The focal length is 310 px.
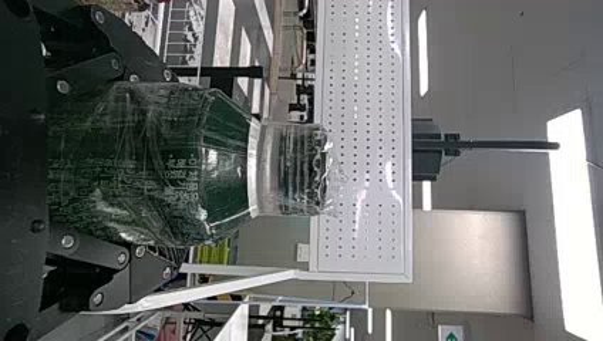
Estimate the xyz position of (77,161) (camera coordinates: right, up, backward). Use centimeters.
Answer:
(-7.1, 0.2, -9.5)

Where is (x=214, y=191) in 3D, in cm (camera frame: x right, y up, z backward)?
(-2.8, -0.7, -9.5)

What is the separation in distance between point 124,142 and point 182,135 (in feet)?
0.064

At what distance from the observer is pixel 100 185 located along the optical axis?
9.6 cm

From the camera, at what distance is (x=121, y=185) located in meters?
0.093

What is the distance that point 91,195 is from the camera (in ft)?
0.310

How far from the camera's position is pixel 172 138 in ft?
0.304

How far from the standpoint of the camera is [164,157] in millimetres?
92

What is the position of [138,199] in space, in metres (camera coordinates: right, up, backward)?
(-0.052, -0.010, -0.096)

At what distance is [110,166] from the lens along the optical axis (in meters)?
0.093

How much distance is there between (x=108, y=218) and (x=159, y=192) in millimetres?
20

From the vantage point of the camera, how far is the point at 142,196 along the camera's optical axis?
9.6cm

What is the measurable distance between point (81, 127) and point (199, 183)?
0.043m

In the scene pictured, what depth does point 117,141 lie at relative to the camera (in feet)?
0.312

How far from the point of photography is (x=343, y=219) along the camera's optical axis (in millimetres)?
557
